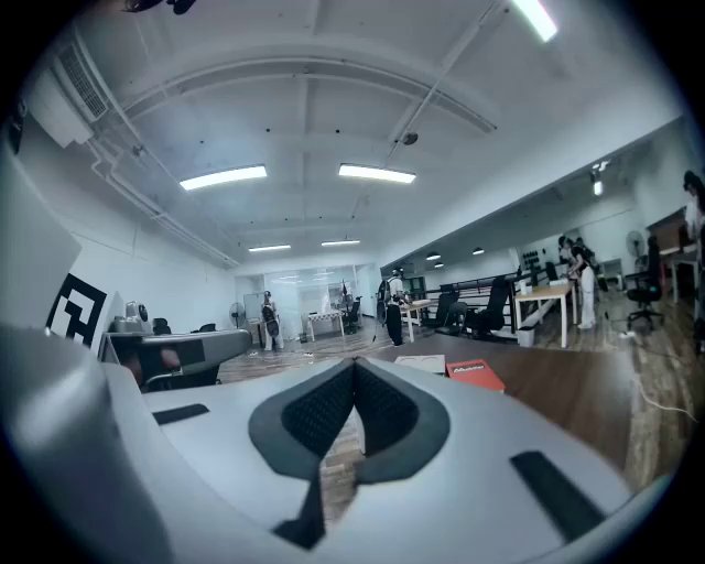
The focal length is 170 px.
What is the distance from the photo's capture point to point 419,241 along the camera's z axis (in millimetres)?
4028

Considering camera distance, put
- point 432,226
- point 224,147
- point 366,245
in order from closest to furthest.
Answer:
point 224,147 → point 432,226 → point 366,245

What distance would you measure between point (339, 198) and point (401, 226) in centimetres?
191.1

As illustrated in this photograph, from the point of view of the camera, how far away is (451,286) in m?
3.137

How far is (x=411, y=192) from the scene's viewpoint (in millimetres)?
3847

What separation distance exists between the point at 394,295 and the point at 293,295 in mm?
3544

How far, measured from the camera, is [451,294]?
3050 mm

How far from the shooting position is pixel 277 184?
305.2 centimetres

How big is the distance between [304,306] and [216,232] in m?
3.644

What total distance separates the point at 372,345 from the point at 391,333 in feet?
1.992

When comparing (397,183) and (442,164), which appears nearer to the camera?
(442,164)

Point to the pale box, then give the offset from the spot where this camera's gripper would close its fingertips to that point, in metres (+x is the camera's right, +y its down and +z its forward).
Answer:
[422, 361], offset (0.317, 0.320, 0.580)

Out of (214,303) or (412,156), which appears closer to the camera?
(412,156)

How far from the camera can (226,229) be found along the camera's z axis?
4.229 metres

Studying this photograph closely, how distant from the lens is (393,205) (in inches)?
176.36

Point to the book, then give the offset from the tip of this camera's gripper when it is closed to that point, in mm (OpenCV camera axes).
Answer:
(478,375), offset (459, 293, 369)

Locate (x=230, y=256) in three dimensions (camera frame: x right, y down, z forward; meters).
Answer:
(-4.237, -0.824, 4.934)

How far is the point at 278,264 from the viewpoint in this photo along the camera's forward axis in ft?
17.576

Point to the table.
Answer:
(568, 400)

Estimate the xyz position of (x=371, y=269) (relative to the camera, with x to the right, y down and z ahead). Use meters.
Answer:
(0.645, -0.401, 6.156)
